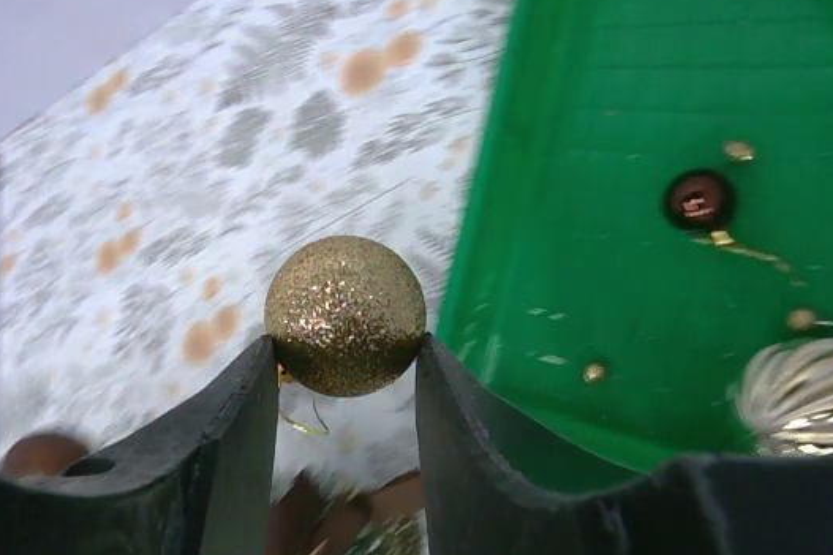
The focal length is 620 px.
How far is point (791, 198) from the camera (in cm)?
33.2
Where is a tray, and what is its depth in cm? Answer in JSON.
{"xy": [672, 37], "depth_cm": 37.8}
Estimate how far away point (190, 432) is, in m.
0.088
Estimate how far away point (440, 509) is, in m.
0.103
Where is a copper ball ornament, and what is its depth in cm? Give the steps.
Position in the image: (346, 302)
Endpoints: (317, 240), (375, 389)
Span in the image = sqrt((375 - 317)^2 + (389 - 240)^2) = 160 px
Physical span: about 3.6 cm
Depth = focal length * physical span / span in the image = 620 * 3.6 / 160 = 13.9 cm
